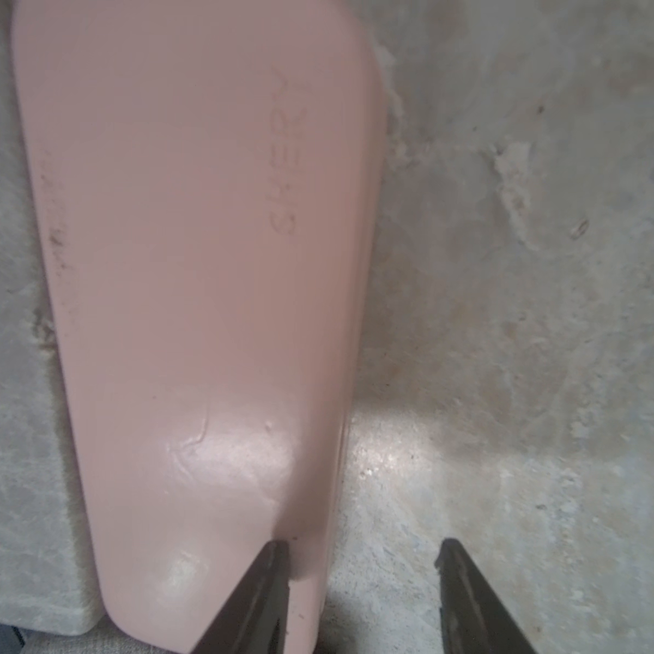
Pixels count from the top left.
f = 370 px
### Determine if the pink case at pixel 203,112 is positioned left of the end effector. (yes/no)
Yes

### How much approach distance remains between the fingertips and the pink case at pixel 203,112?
17 mm

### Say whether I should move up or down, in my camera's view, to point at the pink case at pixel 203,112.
Up

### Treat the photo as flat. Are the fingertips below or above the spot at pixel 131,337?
Below

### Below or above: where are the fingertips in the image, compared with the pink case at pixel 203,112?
Below

